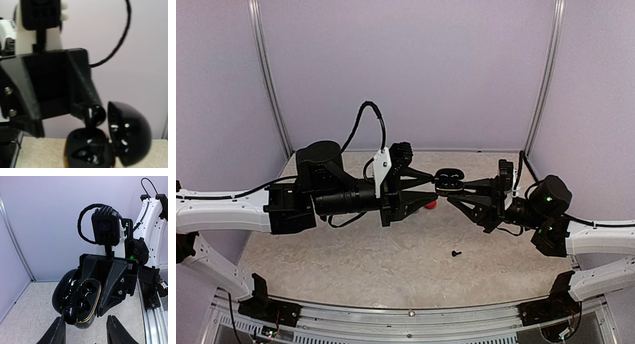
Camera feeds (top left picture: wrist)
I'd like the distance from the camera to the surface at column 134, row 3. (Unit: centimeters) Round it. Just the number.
76
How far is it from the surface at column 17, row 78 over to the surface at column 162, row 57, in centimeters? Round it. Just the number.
84
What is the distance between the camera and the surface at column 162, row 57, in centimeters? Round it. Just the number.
85
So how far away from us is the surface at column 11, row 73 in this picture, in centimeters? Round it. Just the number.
14
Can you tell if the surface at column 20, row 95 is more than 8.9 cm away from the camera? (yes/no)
yes
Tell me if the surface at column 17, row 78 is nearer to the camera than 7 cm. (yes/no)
no
